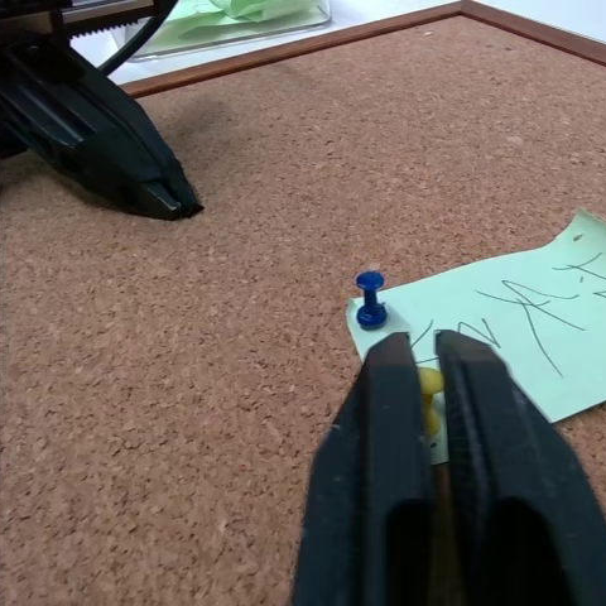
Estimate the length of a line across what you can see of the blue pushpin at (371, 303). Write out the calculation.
Physical size ≈ 1.5 cm
Opposite edges: (371, 270), (371, 330)
Apparent size = 330 - 270 = 60 px
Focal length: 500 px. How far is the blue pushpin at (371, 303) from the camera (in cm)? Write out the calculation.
Depth = focal length × physical size / apparent size = 500 × 1.5 / 60 = 12.5 cm
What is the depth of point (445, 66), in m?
0.25
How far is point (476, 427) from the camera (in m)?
0.07
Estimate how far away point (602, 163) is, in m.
0.17
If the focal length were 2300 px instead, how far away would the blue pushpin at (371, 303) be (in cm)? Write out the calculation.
Depth = focal length × physical size / apparent size = 2300 × 1.5 / 60 = 57.5 cm
